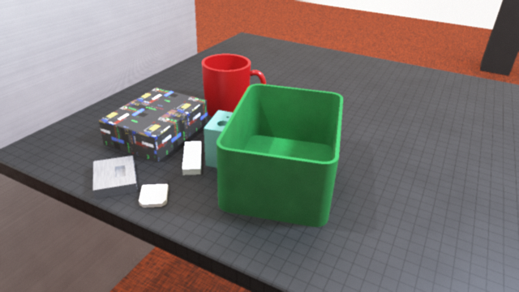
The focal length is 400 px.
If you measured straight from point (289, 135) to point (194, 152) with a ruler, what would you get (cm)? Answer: 16.9 cm
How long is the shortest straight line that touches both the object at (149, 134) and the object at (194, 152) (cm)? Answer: 1.4 cm
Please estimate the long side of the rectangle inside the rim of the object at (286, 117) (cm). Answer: 19.9 cm
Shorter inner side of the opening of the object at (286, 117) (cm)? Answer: 14.4 cm
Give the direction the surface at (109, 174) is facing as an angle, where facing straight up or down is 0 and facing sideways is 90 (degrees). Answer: 0°
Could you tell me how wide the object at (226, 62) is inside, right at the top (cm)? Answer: 8.2 cm
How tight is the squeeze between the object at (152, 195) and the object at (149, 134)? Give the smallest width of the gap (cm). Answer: 5.8 cm
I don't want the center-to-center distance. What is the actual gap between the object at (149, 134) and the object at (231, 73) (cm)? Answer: 2.0 cm
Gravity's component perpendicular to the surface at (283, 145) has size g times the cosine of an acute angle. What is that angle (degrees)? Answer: 0°
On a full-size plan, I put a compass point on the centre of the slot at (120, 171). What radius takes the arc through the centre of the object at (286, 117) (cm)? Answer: 24.1 cm
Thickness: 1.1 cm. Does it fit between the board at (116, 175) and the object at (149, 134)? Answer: yes
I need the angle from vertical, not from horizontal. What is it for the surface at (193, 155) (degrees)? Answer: 90°
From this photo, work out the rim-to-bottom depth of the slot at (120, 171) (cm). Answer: 0.5 cm
